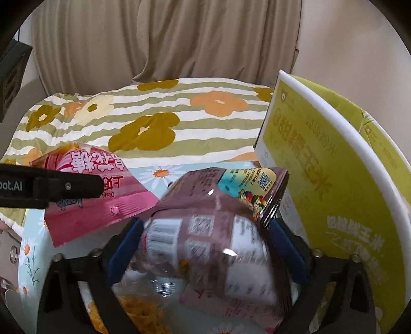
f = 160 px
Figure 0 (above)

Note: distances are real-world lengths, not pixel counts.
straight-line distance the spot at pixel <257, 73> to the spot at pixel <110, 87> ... 121 centimeters
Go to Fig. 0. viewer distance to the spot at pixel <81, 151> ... 10 centimeters
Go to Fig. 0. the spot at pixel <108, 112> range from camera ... 66 centimeters
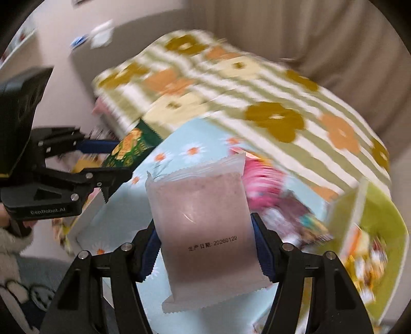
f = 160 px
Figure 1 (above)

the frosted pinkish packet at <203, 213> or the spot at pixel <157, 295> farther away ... the spot at pixel <157, 295>
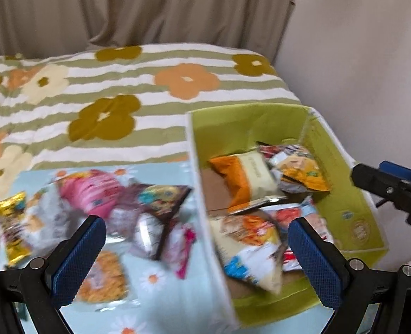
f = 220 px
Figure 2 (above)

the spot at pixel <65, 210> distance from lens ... 27 centimeters
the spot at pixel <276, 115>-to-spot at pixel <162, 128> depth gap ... 34 centimeters
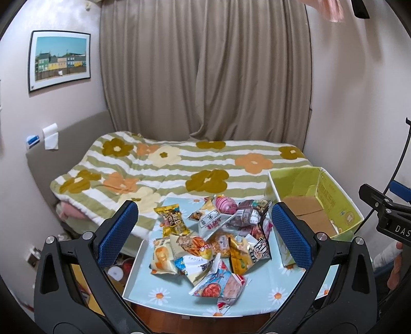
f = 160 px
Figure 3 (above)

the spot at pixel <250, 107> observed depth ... 145 centimeters
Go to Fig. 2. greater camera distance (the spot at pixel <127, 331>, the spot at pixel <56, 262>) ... the spot at pixel <127, 331>
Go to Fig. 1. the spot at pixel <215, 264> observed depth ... 9 centimeters
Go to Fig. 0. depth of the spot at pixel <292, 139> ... 12 centimeters
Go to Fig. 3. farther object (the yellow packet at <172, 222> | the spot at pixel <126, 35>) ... the spot at pixel <126, 35>
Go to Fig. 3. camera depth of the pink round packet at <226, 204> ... 45 centimeters
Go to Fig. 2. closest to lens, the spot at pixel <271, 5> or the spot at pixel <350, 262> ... the spot at pixel <350, 262>
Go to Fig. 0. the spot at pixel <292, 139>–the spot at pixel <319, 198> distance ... 6 centimeters
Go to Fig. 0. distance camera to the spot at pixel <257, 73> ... 106 centimeters
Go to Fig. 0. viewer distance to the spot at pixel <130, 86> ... 83 centimeters
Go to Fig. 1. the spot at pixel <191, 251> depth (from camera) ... 9 centimeters
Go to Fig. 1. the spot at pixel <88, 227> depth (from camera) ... 26 centimeters
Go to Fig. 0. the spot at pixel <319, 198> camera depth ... 10 centimeters
